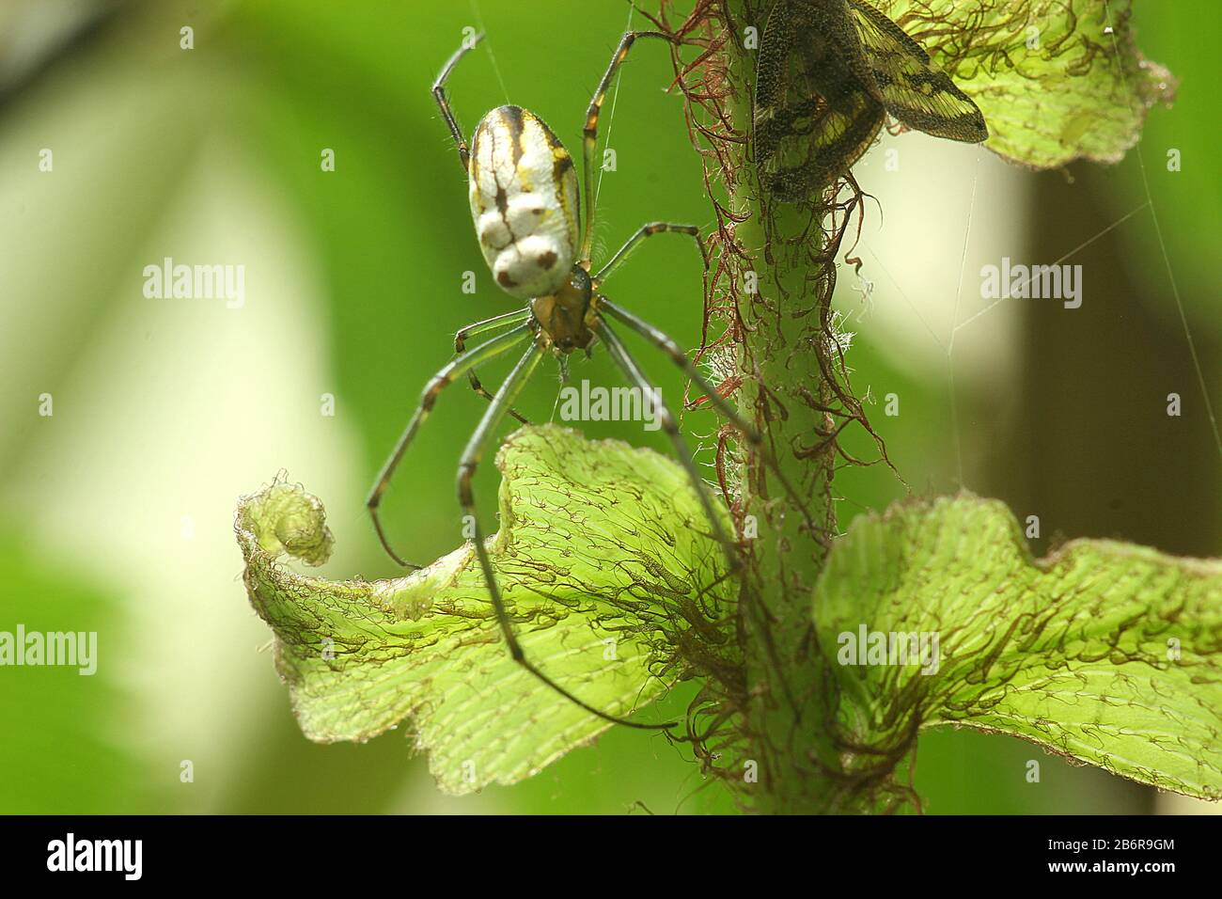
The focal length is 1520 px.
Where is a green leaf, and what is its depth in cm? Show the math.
Pixel: (445, 635)
Opposite edges: (276, 661), (720, 565)
Apparent span = √((720 - 276)² + (661 - 565)²) = 454 px
Actual span ≈ 1.8 cm
Distance from the camera = focal length × actual span / apparent span = 1520 × 1.8 / 454 = 6.0 cm
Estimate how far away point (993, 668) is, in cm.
5.6
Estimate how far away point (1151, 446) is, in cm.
8.8
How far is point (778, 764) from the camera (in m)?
0.056
